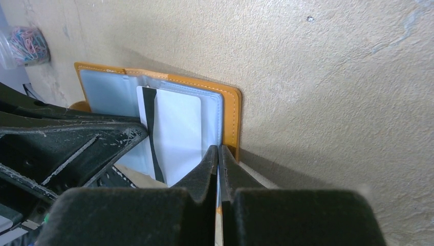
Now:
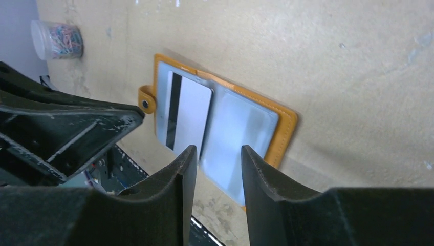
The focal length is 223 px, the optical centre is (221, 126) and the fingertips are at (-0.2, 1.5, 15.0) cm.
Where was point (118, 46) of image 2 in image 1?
[77, 46]
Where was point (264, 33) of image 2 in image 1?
[214, 13]
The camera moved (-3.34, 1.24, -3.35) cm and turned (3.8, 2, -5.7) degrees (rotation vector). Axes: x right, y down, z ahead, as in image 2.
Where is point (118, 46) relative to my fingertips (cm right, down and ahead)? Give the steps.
In image 1: (77, 46)
Lens distortion: small
Without the rotation = (77, 46) rotated by (-3.8, -2, 5.7) degrees = (77, 47)
Disparity in x = 77 - 118 = -41 px
Pixels from centre = 77 - 221 = -144 px
Depth = (focal length × move right - pixels from centre × move ahead) / disparity = (223 × (-3.34) - (-144) × (-3.35)) / (-41) = (-744.82 - 482.4) / (-41) = -1227.22 / (-41) = 29.9 cm
Right of the camera ≈ -14.0 cm
Down from the camera ≈ -10.9 cm
From the fingertips = (right, down, depth) - fingertips = (-14.0, -10.9, 29.9) - (-0.2, 1.5, 15.0) = (-13.8, -12.4, 14.9) cm
Between the fingers? no
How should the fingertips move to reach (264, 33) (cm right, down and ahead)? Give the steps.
In image 1: (214, 13)
Lens distortion: small
Without the rotation = (214, 13) rotated by (-3.8, -2, 5.7) degrees = (217, 30)
Disparity in x = 217 - 264 = -47 px
Pixels from centre = 217 - 221 = -4 px
Depth = (focal length × move right - pixels from centre × move ahead) / disparity = (223 × (-3.34) - (-4) × (-3.35)) / (-47) = (-744.82 - 13.4) / (-47) = -758.22 / (-47) = 16.1 cm
Right of the camera = (x - centre x) × depth / focal length = (264 - 221) × 16.1 / 223 = 3.1 cm
Down from the camera = (y - centre y) × depth / focal length = (33 - 126) × 16.1 / 223 = -6.7 cm
From the fingertips = (right, down, depth) - fingertips = (3.1, -6.7, 16.1) - (-0.2, 1.5, 15.0) = (3.3, -8.2, 1.1) cm
Between the fingers? no
